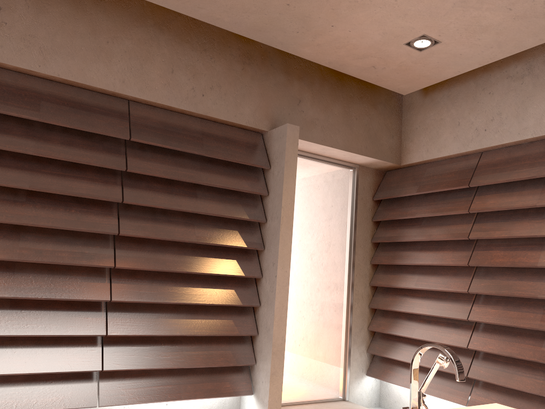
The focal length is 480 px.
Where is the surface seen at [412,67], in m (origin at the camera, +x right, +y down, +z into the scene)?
(1.00, -0.97, 3.37)

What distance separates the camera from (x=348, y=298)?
405 cm

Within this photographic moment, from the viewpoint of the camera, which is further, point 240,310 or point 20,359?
point 240,310

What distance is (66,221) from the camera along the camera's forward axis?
8.57 ft

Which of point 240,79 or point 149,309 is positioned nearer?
point 149,309

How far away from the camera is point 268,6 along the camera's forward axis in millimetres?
2738

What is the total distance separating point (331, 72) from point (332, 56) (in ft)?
1.72

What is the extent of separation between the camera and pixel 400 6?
2645 mm

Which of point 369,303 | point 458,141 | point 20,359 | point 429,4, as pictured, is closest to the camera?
point 20,359

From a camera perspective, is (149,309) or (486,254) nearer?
(149,309)

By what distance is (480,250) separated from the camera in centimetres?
335

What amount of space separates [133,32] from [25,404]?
7.22 feet

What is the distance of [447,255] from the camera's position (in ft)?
11.7

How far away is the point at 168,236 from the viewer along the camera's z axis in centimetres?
290

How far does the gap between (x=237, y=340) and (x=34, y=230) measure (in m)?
1.43

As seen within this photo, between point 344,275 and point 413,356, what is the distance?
2225mm

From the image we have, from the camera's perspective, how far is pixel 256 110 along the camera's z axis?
3401 millimetres

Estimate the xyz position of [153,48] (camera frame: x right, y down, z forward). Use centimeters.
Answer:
(-76, -99, 303)

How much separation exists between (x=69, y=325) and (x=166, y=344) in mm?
586

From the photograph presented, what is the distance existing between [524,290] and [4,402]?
3.04 m

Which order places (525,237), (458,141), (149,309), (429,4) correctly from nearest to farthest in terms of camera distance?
(429,4)
(149,309)
(525,237)
(458,141)

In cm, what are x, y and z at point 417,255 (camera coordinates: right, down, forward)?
(115, 41, 379)

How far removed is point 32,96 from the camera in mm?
2634
